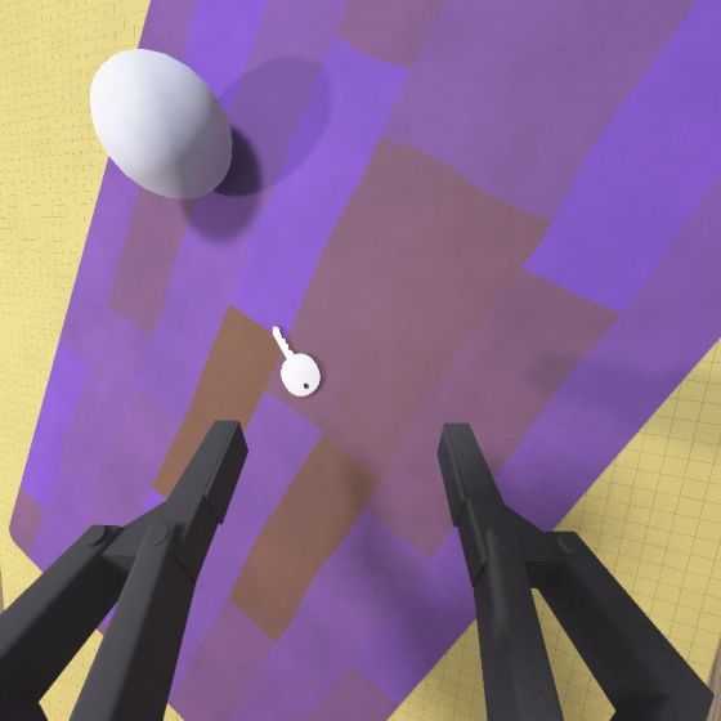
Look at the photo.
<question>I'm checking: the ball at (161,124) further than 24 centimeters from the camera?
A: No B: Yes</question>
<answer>A</answer>
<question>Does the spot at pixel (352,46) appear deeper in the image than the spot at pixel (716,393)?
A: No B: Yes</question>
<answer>B</answer>
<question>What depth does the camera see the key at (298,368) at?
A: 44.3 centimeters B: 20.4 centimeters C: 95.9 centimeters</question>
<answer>B</answer>
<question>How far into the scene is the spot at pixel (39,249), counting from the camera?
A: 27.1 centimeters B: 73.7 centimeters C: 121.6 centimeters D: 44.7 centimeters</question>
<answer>A</answer>
